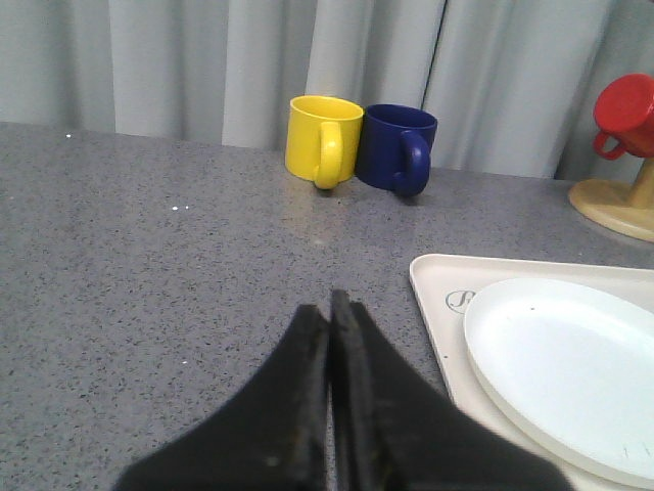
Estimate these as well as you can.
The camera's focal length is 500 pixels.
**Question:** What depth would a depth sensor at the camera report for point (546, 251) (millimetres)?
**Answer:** Its depth is about 520 mm.

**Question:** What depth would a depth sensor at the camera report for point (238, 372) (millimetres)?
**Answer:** Its depth is about 325 mm.

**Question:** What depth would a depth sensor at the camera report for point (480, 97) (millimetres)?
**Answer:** Its depth is about 657 mm.

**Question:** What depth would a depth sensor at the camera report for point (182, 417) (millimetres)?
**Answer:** Its depth is about 291 mm.

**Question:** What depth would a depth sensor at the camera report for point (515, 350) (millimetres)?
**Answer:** Its depth is about 376 mm.

